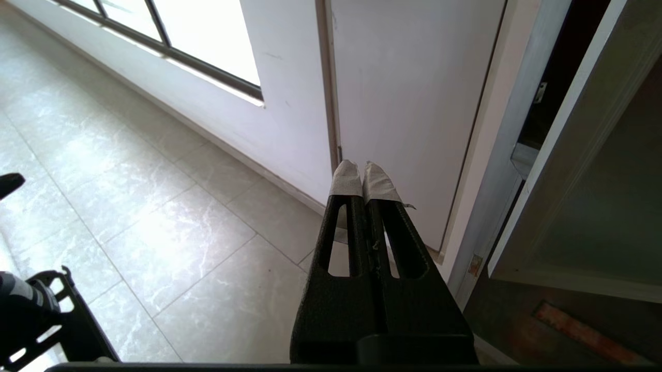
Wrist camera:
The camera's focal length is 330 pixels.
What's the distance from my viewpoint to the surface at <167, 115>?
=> It's roughly 103.0 in from the lens.
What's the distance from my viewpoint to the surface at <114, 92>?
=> It's roughly 116.0 in from the lens.
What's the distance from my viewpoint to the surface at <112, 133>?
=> It's roughly 99.2 in from the lens.
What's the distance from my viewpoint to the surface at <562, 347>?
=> It's roughly 33.8 in from the lens.
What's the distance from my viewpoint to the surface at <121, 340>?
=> It's roughly 55.5 in from the lens.
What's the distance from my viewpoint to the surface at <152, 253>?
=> It's roughly 67.7 in from the lens.
